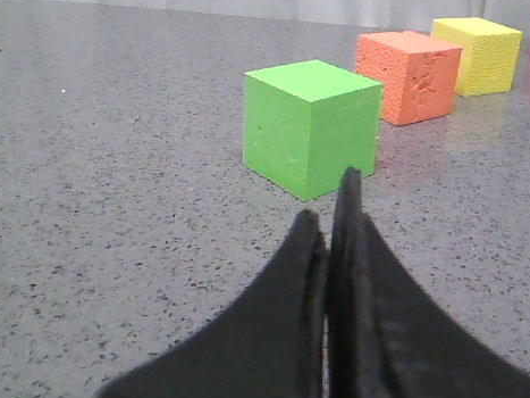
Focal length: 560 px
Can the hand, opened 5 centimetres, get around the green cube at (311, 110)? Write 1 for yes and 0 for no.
0
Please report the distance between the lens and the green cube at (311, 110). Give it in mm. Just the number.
299
